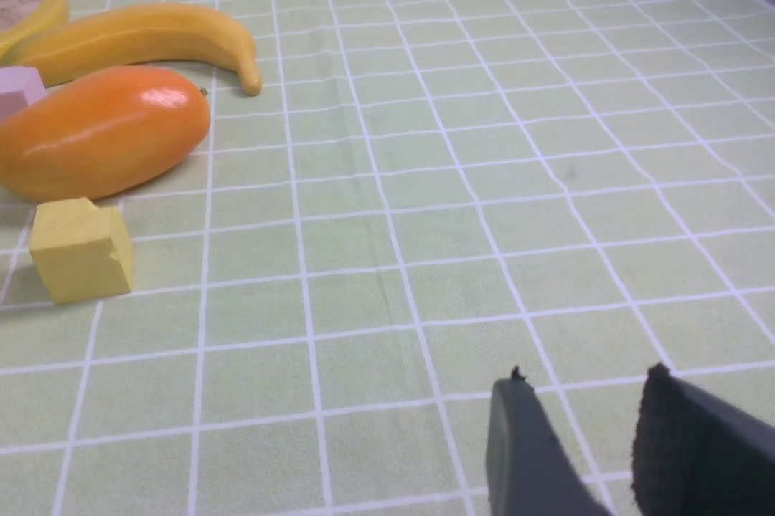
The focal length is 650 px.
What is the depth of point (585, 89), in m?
0.424
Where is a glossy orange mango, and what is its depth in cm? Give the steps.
Location: (113, 130)
Edges: (73, 81), (119, 192)
Span in the image = sqrt((119 - 73)**2 + (192 - 81)**2) = 120 px
True span ~ 6.5 cm
Distance = focal length * true span / span in the image = 650 * 6.5 / 120 = 35.2 cm
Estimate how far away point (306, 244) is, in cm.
33.3
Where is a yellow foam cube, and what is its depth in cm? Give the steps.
Location: (81, 248)
Edges: (74, 199), (88, 300)
Span in the image = sqrt((88 - 74)**2 + (300 - 199)**2) = 102 px
True span ~ 4.8 cm
Distance = focal length * true span / span in the image = 650 * 4.8 / 102 = 30.6 cm
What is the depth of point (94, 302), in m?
0.309
